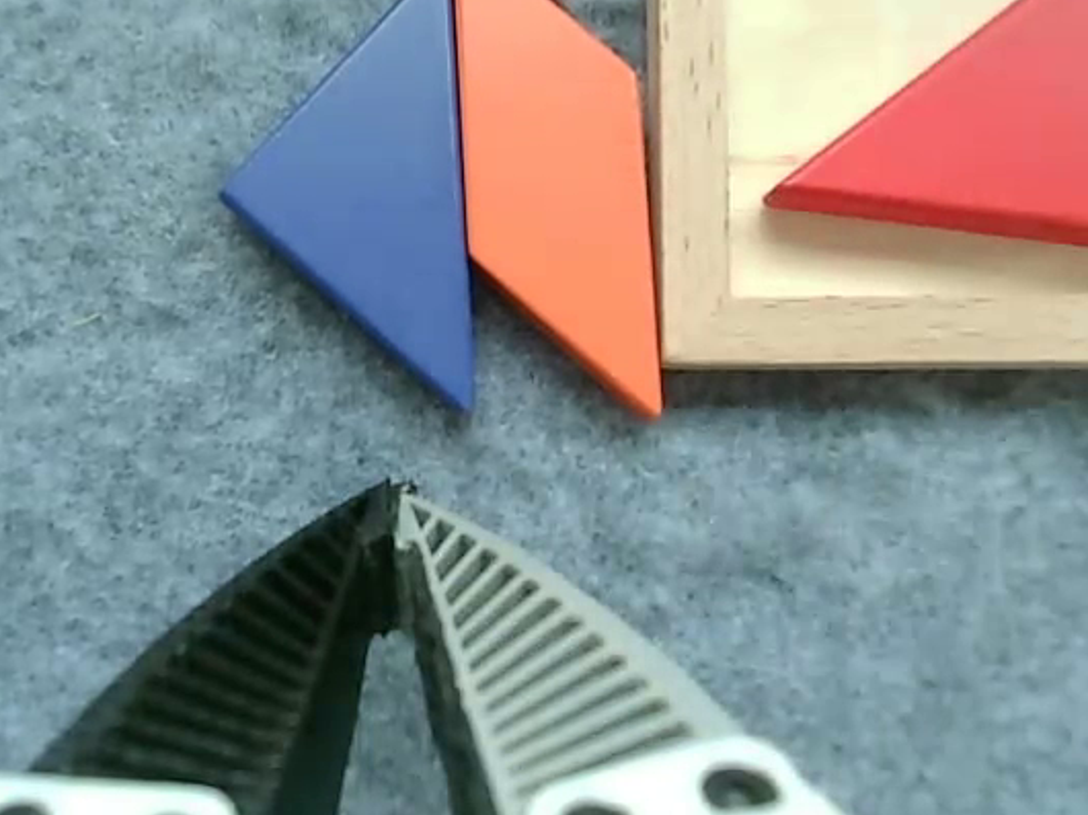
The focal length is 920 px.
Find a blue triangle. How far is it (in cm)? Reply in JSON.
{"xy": [354, 185], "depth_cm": 12.7}
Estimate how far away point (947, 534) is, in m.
0.131
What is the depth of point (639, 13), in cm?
13.8
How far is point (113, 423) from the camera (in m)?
0.135
